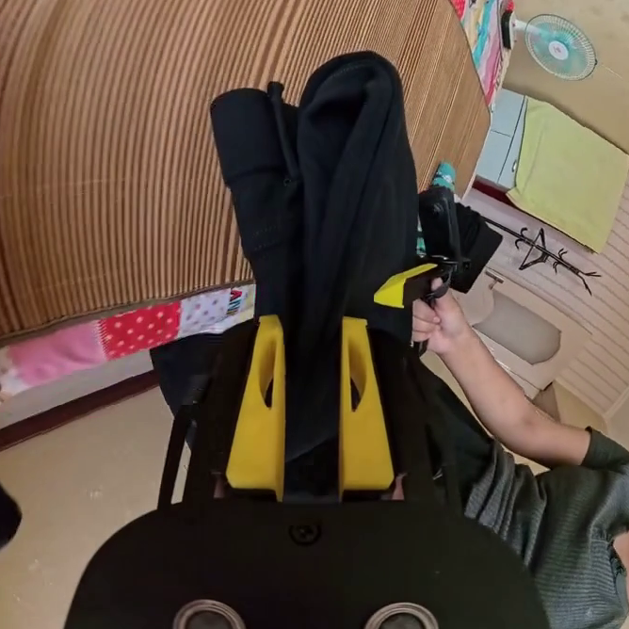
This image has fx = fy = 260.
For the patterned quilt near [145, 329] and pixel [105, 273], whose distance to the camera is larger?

the patterned quilt near [145, 329]

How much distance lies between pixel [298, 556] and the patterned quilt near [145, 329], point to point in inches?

13.0 inches

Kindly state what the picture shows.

The picture shows a yellow-fingered gripper at a piece of black fabric in an indoor room, with a person operating a similar device at the right.

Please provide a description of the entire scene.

A gripper with yellow fingers is positioned over a bunched piece of black fabric, which rests against a brown striped surface edged with colourful patchwork cloth. A person's arm is visible on the right, with the hand holding a black and yellow device. A fan, a yellow-green cloth and a dark rack with hooks appear in the background.

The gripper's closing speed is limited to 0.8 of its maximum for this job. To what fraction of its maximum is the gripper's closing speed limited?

0.8 of its maximum

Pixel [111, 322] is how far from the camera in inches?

9.8 inches

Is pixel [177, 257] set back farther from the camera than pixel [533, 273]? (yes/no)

no

